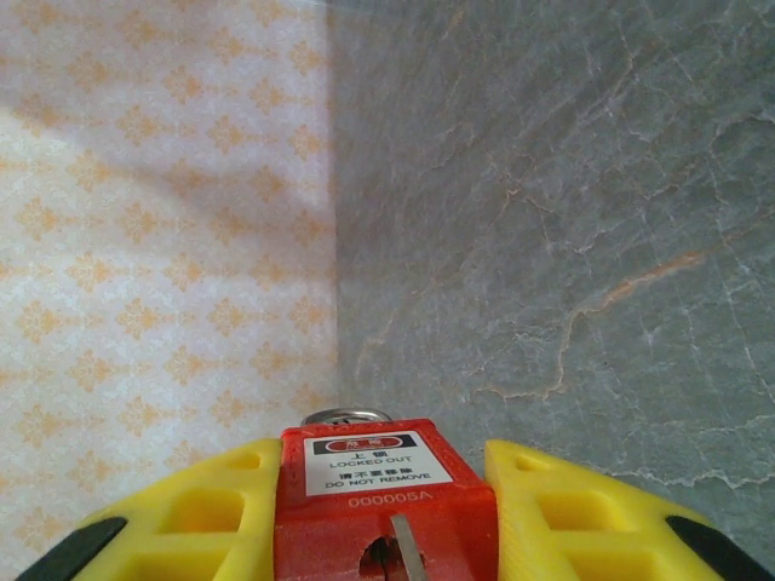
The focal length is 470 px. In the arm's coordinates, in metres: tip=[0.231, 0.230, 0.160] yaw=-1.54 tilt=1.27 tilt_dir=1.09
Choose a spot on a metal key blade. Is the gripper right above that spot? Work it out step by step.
Metal key blade: pixel (406, 550)
Spot straight below the gripper: (394, 464)
Offset right in the picture ≈ 0.022 m
Offset up in the picture ≈ -0.006 m
Picture right, in the arm's axes = (cos(yaw), sin(yaw)) = (cos(-1.54), sin(-1.54)) = (0.031, -1.000)
Picture up, in the arm's axes = (-sin(yaw), cos(yaw)) = (1.000, 0.031)
Move = offset right · picture right + offset up · picture up = 0.022 · (0.031, -1.000) + (-0.006) · (1.000, 0.031) = (-0.005, -0.022) m
Goal = tip + move = (0.231, 0.230) + (-0.005, -0.022) = (0.226, 0.208) m
Distance to move = √((-0.005)² + (-0.022)²) = 0.023 m
Lined up (within 0.02 m)? 0.023 ≥ 0.02, so no
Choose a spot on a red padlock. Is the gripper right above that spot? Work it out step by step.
Red padlock: pixel (382, 496)
Spot straight below the gripper: (394, 464)
Offset right in the picture ≈ 0.015 m (measured in the arm's xy plane; from this camera angle, the point appears left of the landing spot)
Offset up in the picture ≈ 0.001 m
Picture right, in the arm's axes = (cos(yaw), sin(yaw)) = (cos(-1.54), sin(-1.54)) = (0.031, -1.000)
Picture up, in the arm's axes = (-sin(yaw), cos(yaw)) = (1.000, 0.031)
Move = offset right · picture right + offset up · picture up = 0.015 · (0.031, -1.000) + 0.001 · (1.000, 0.031) = (0.001, -0.015) m
Goal = tip + move = (0.231, 0.230) + (0.001, -0.015) = (0.232, 0.215) m
Distance to move = √(0.001² + (-0.015)²) = 0.015 m
Lined up (within 0.02 m)? 0.015 < 0.02, so yes
